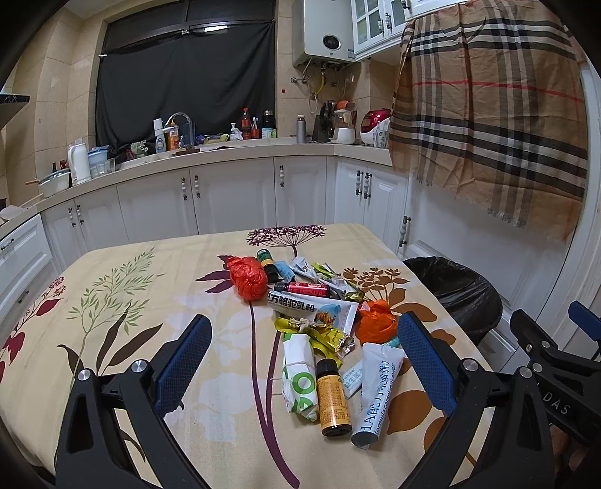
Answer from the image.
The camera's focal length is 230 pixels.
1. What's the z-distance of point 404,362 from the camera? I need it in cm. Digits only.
20.3
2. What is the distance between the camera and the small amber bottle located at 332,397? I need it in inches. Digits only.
6.2
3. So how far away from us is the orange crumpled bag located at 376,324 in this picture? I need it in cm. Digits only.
21.2
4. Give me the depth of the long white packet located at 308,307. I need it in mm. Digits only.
247
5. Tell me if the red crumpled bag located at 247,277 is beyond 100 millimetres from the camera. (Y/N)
Y.
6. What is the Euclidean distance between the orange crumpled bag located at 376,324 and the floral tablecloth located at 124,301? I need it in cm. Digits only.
35.8
